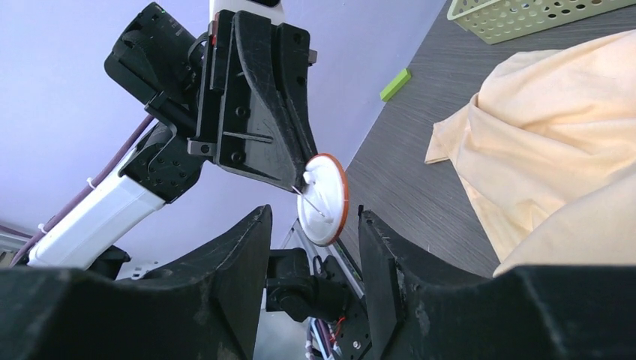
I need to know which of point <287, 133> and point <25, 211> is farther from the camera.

point <25, 211>

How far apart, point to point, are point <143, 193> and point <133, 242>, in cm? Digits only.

44.9

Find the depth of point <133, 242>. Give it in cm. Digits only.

68.9

